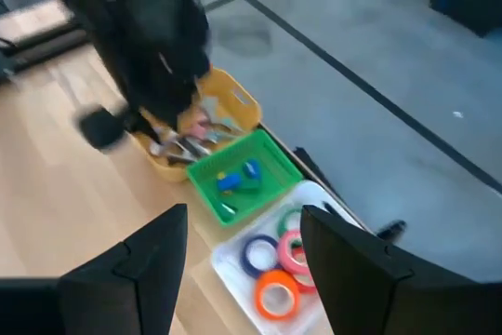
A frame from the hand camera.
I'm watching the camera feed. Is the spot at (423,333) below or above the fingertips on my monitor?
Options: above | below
below
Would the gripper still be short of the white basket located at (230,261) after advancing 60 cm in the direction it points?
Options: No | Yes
No
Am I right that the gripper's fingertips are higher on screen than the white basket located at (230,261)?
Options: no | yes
yes
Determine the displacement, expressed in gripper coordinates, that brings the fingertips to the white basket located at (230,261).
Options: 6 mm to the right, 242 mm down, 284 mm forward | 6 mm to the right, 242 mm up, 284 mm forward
6 mm to the right, 242 mm down, 284 mm forward
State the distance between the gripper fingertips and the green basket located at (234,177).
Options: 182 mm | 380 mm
380 mm
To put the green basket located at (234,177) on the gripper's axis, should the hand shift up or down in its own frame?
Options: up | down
down
